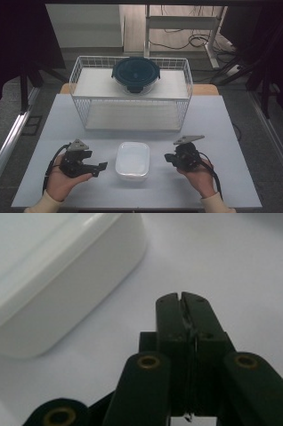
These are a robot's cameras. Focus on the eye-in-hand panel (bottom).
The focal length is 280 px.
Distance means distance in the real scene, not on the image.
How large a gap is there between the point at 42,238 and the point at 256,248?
4.86 inches

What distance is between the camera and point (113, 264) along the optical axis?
163mm

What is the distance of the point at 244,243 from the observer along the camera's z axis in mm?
171

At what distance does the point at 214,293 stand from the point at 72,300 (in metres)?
0.08

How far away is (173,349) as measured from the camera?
0.08 meters

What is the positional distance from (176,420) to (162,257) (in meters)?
0.10

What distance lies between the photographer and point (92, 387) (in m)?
0.16

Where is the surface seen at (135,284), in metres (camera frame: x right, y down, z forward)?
(-0.003, -0.022, 0.179)

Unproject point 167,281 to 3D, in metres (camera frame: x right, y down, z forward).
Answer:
(0.017, -0.024, 0.174)

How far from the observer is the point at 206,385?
0.256 feet

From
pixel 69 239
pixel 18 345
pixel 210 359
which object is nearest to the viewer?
pixel 210 359

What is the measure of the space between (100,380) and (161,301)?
75 mm

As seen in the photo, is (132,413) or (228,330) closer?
(132,413)

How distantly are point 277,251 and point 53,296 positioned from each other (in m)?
0.13

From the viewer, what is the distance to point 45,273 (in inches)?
4.75

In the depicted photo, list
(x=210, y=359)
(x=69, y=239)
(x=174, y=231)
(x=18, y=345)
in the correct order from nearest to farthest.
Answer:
(x=210, y=359) < (x=69, y=239) < (x=18, y=345) < (x=174, y=231)

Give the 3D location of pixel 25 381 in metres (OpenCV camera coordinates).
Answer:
(-0.069, 0.037, 0.173)

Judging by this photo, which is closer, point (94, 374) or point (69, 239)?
point (69, 239)

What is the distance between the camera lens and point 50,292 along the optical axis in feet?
0.46

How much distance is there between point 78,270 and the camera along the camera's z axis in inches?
5.68

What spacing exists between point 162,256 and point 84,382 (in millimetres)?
91

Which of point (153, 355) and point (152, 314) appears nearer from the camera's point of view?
point (153, 355)

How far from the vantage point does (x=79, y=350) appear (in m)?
0.17
